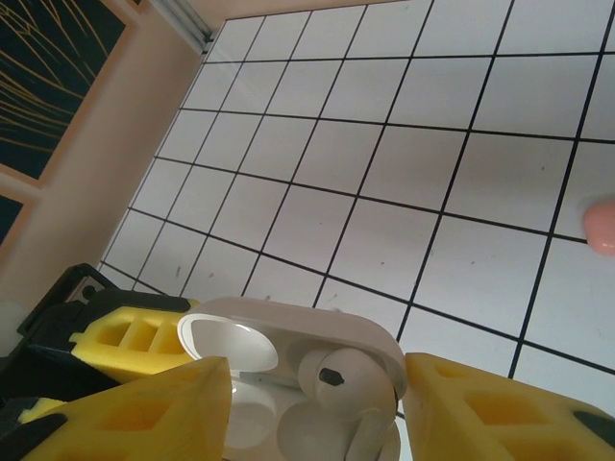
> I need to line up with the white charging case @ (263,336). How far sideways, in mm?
Approximately 13 millimetres left.
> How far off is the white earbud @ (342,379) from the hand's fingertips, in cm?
Something like 1.6 centimetres.
